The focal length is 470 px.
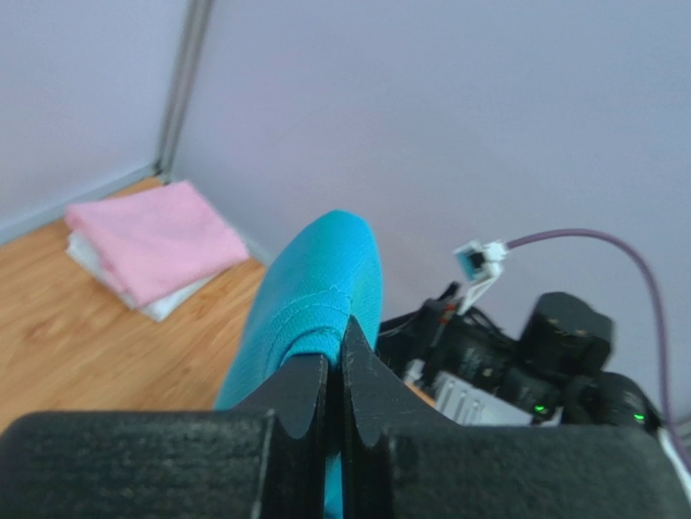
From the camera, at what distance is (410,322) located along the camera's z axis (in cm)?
43.3

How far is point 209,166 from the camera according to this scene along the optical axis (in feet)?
3.043

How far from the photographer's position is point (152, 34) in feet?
2.359

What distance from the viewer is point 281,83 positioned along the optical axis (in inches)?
30.29

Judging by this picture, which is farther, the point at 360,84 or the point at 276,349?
the point at 360,84

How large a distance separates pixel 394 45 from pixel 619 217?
1.286 ft

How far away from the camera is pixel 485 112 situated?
0.652 meters

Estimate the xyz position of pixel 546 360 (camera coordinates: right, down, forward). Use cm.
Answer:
(17.4, 8.7, 40.5)

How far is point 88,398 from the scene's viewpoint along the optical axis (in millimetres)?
610

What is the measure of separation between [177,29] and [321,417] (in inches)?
32.95

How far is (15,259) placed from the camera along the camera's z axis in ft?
2.249

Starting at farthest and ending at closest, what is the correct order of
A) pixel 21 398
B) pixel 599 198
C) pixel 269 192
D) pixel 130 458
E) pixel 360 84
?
pixel 269 192 > pixel 360 84 > pixel 599 198 > pixel 21 398 > pixel 130 458

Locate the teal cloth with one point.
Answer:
(314, 287)

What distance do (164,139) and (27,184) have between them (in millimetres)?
280

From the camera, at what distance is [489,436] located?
3.3cm

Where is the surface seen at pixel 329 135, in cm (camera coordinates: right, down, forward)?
(-2.7, -20.6, 77.8)

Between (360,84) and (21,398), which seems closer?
(21,398)

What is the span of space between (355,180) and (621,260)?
0.422 meters
